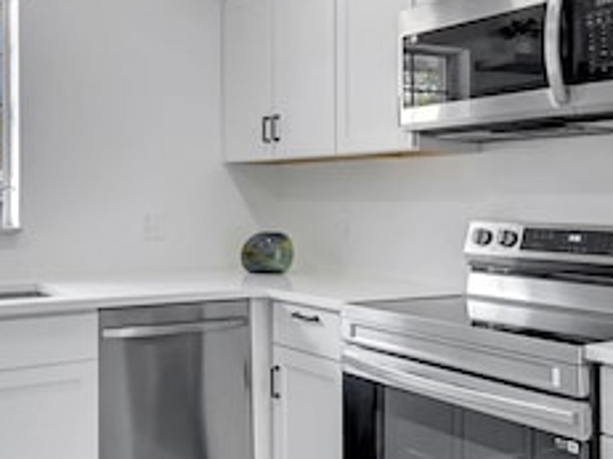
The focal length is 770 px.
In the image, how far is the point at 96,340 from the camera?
2583 mm

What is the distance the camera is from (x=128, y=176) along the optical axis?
3.38 metres

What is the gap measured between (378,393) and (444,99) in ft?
3.17

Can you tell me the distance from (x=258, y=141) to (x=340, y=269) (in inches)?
26.8

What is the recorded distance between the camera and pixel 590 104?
2236 mm

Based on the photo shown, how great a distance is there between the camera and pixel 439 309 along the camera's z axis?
258 cm

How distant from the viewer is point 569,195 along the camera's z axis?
2.74 m

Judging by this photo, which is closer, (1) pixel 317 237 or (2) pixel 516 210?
(2) pixel 516 210

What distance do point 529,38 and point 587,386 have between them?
3.27 ft

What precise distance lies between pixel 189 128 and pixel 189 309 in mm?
1110

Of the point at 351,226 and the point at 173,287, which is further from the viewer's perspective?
the point at 351,226

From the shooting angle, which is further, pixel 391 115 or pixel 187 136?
pixel 187 136

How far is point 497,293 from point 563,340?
0.77 m

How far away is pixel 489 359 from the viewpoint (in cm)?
215

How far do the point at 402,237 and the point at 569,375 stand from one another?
1.35 meters

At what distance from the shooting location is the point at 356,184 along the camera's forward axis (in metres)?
3.48

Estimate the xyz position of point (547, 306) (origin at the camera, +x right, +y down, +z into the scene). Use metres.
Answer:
(0.74, 0.24, 2.66)

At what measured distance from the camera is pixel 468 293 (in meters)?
2.90

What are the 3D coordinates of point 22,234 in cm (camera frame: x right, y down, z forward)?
(-118, 2, 305)

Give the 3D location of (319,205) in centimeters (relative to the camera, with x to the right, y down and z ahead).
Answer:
(4, -12, 367)

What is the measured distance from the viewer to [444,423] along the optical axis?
7.56 feet
